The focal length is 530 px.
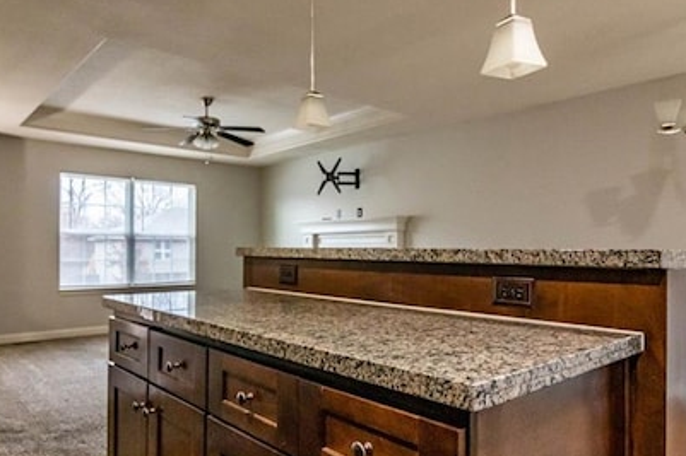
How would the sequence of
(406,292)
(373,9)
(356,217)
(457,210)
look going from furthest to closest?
(356,217), (457,210), (373,9), (406,292)

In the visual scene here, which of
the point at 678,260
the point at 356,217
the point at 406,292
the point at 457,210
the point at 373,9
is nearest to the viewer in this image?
the point at 678,260

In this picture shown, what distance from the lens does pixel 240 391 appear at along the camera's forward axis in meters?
1.23

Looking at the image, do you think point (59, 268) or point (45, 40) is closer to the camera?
point (45, 40)

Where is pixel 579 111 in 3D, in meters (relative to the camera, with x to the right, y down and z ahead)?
(2.05, -1.00, 4.68)

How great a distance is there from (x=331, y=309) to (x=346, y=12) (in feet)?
6.81

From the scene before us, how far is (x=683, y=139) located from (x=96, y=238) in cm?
628

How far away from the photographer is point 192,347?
4.61ft

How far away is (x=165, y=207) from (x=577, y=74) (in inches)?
212

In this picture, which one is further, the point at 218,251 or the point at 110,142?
the point at 218,251

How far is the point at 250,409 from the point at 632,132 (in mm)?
4219

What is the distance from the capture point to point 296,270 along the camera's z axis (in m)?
2.06

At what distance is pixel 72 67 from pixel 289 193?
4.23m

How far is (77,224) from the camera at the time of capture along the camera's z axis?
6.47m

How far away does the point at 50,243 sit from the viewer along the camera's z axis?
6.20 meters

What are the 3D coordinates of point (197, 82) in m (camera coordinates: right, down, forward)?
(-1.30, -1.28, 4.73)

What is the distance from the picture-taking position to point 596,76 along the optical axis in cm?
412

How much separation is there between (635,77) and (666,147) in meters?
0.59

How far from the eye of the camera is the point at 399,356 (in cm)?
92

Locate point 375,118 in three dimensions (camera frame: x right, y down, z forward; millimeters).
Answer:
(345, -1168, 5750)

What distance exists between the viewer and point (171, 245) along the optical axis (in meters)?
7.33

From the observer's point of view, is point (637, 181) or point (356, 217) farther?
point (356, 217)

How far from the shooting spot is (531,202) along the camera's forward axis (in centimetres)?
503
